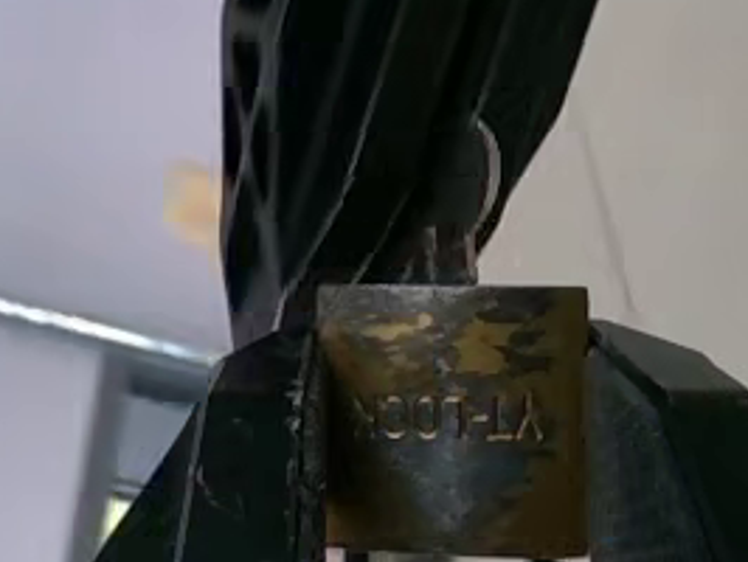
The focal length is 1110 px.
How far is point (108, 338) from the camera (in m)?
0.959
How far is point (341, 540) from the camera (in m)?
0.095
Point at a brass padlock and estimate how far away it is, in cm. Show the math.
Position in the image: (459, 428)
Endpoints: (452, 288), (452, 554)
Span in the image = 554 - 288 = 266 px
True span ~ 2.3 cm
Distance from the camera = focal length * true span / span in the image = 1110 * 2.3 / 266 = 9.6 cm
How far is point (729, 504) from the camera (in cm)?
6.7
